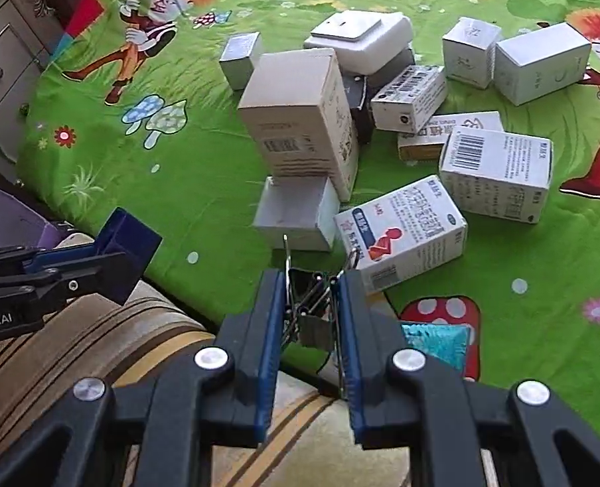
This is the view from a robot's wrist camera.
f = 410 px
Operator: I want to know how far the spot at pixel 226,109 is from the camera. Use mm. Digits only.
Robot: 376
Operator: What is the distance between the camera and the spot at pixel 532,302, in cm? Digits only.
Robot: 21.4
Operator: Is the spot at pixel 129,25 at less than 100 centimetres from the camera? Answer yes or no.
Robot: Yes.
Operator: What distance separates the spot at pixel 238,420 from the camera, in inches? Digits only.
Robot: 2.7
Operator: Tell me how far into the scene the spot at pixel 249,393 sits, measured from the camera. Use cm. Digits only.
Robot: 7.3
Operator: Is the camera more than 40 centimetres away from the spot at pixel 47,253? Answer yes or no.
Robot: No.
